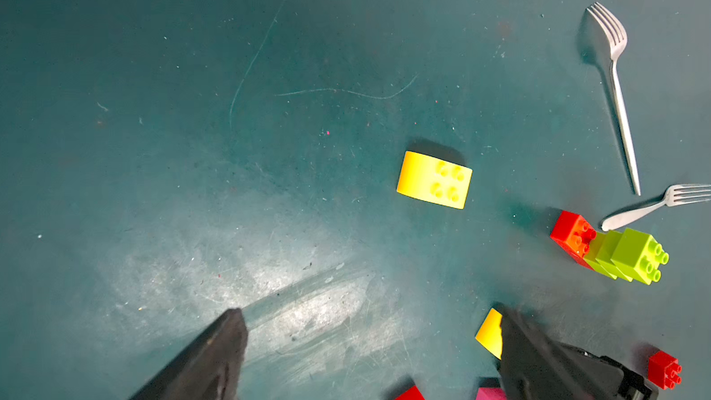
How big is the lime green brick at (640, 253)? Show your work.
Physical span ≈ 3.7 cm
Endpoints: (630, 277), (649, 235)
Span in pixels = √((649 − 630)² + (277 − 235)²) = 46 px
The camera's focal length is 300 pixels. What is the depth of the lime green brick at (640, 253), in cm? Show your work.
Distance from the camera = focal length × physical span / span in pixels = 300 × 3.7 / 46 = 24.1 cm
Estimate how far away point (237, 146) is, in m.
0.193
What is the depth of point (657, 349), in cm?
42.8
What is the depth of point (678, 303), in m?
0.441
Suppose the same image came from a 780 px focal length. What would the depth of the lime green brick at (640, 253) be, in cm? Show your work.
Distance from the camera = focal length × physical span / span in pixels = 780 × 3.7 / 46 = 62.7 cm
